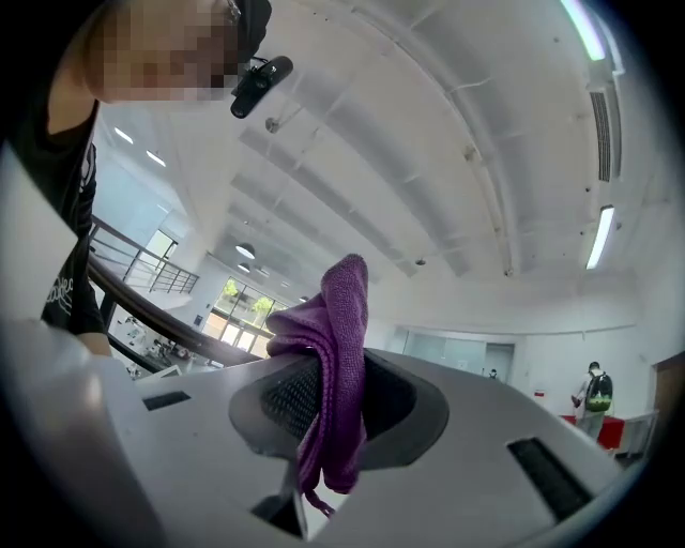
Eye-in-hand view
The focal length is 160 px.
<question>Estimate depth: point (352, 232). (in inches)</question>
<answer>172.7 in</answer>
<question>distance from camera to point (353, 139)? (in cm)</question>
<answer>203.0 cm</answer>
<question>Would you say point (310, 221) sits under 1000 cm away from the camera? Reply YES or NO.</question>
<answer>YES</answer>
